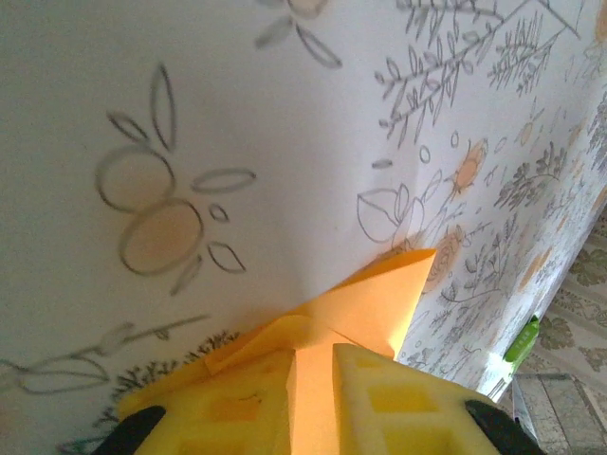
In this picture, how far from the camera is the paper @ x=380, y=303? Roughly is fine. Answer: 0.11 meters.
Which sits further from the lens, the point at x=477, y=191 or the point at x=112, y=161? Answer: The point at x=477, y=191.
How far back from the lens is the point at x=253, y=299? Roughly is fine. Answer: 0.07 meters.
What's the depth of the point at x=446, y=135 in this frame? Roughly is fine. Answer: 0.10 meters.
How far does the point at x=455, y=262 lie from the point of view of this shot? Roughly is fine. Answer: 0.16 meters.
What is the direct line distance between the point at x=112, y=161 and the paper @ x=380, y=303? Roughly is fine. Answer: 0.09 meters.
